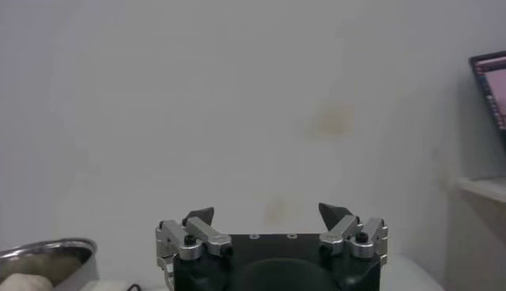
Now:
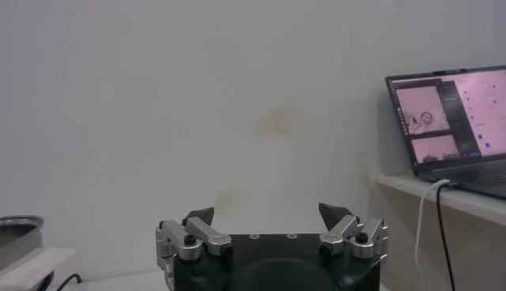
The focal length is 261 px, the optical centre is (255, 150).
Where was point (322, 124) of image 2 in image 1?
[387, 122]
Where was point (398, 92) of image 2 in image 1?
[487, 75]
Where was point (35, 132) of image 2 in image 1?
[91, 148]
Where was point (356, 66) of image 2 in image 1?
[428, 50]
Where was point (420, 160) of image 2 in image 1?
out of view
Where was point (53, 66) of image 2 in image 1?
[102, 82]
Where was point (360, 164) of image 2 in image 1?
[437, 166]
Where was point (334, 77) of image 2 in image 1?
[400, 66]
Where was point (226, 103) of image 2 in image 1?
[274, 105]
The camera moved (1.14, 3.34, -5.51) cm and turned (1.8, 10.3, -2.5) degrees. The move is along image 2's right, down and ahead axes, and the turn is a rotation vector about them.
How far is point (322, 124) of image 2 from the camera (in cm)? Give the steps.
Match in image 1: (387, 122)
Lens distortion: small
With the camera's turn undone = (387, 122) rotated by (-1.8, -10.3, 2.5) degrees = (333, 136)
Disparity in y = 136 - 124 = 12 px
Pixels from centre = 136 - 150 = -14 px
Depth = (focal length × move down - pixels from centre × move ahead) / disparity = (261 × 3.34 - (-14) × (-5.51)) / 12 = (871.74 - 77.14) / 12 = 794.6 / 12 = 66.2 cm
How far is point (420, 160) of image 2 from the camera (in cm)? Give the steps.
Match in image 1: out of view, so can't triangulate
Depth by eye ≈ 59.4 cm
